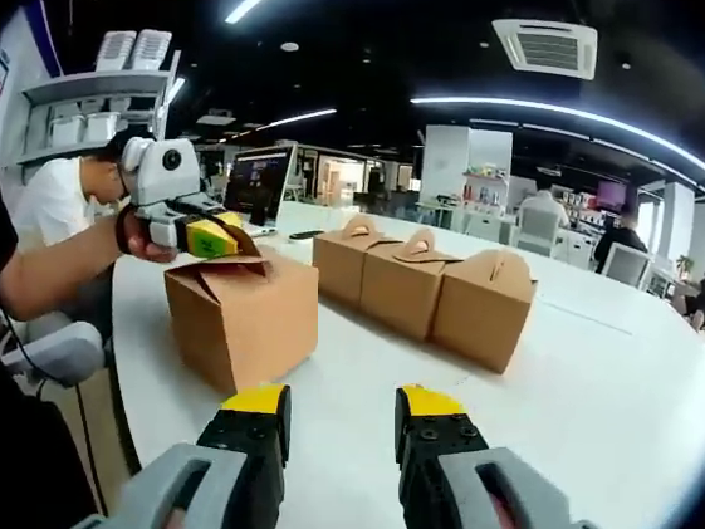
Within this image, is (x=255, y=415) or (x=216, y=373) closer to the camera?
(x=255, y=415)

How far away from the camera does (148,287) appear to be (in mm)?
326

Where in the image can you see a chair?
[55,352]

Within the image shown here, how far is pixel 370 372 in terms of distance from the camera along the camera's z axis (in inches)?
9.13

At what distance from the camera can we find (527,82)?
2.111m

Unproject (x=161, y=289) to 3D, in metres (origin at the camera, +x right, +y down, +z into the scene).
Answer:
(-0.289, 0.038, 0.327)

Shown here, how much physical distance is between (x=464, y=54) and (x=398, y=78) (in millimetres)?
1162

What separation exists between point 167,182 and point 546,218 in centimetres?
280.7

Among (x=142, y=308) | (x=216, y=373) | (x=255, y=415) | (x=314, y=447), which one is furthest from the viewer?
(x=142, y=308)

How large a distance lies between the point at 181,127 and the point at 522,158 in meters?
7.085

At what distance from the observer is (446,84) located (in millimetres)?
2893

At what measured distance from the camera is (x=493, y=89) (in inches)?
103.46

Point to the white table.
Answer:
(591,387)

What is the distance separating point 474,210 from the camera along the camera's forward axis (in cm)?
323.3

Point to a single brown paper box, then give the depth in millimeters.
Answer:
(244, 321), 157 millimeters

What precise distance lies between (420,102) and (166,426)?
465.0cm

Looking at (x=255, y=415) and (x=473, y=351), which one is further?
(x=473, y=351)

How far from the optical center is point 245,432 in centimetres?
6.4

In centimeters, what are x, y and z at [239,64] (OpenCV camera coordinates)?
(-153.8, -279.2, 266.8)

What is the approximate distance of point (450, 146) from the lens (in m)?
4.328
